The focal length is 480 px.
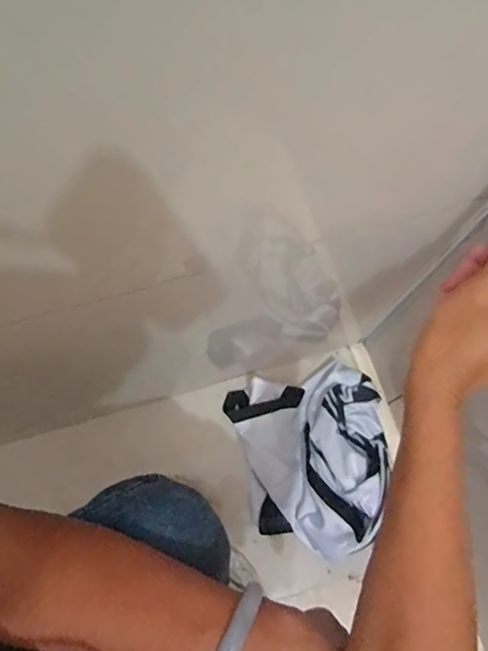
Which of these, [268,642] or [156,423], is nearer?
[268,642]

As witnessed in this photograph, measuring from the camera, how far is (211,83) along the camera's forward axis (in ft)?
1.503

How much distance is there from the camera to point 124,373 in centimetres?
67.0

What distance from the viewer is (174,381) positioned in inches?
27.71

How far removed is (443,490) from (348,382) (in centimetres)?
39.0

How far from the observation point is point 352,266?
2.306ft

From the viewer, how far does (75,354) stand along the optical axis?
0.629 m

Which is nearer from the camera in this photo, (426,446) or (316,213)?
(426,446)

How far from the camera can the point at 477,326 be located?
11.86 inches

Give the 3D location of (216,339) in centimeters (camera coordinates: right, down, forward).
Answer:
(-4.1, 2.0, 70.1)

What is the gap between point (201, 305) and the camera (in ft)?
2.224

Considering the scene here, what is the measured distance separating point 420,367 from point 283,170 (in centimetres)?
37.0

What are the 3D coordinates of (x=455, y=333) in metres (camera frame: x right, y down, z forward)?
(0.135, 0.005, 0.307)

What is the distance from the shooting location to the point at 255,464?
25.92 inches

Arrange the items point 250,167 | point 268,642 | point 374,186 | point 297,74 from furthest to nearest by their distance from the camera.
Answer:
point 374,186
point 250,167
point 297,74
point 268,642

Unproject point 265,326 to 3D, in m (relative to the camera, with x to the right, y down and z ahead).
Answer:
(0.031, 0.002, 0.711)

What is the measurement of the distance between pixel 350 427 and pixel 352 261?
9.26 inches

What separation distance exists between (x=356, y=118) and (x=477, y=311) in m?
0.381

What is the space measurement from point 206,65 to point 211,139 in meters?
0.088

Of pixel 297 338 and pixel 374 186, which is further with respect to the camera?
pixel 297 338

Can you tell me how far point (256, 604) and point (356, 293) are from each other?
496 mm

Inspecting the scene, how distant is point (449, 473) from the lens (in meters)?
0.291

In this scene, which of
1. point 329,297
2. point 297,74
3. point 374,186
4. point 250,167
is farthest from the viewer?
point 329,297
